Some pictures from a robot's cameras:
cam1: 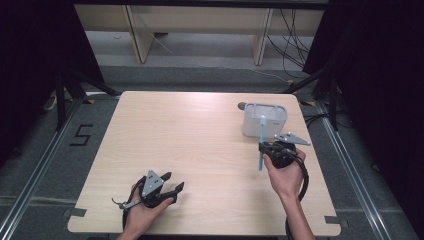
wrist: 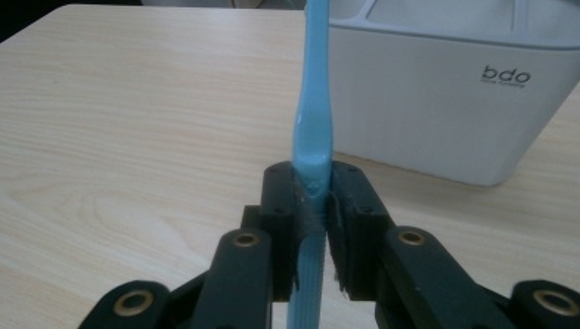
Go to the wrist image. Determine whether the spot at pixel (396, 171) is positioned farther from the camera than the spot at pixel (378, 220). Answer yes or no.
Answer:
yes
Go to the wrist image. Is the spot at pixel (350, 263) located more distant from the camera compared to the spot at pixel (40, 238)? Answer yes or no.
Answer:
no
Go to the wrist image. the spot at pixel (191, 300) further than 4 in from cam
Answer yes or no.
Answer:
no
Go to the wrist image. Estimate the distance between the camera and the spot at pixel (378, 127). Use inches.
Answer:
8.7 in
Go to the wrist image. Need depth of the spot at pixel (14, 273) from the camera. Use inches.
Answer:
9.0 in
